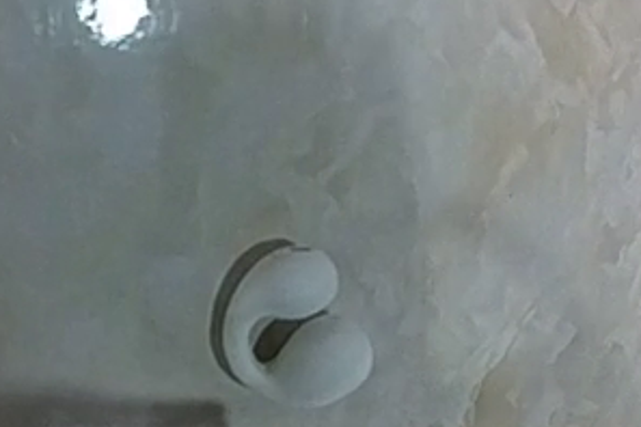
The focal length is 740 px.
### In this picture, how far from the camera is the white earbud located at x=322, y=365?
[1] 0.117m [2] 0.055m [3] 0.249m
1

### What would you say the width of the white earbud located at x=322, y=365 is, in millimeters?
20mm

